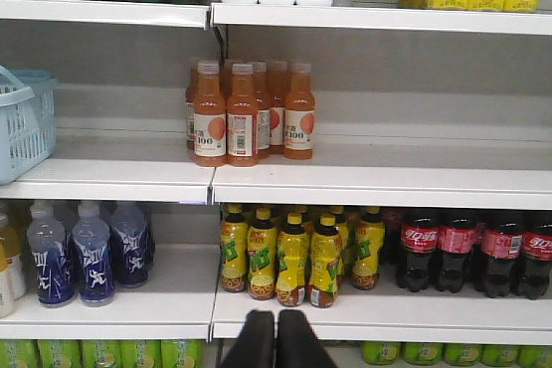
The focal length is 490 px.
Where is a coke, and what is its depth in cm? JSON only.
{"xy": [420, 229], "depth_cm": 108.2}
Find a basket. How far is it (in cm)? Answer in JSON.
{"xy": [6, 106], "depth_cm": 80.2}
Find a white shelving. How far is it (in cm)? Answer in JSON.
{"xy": [172, 305], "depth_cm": 106.3}
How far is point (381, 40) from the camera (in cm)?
113.4
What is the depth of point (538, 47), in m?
1.14
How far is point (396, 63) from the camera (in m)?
1.15
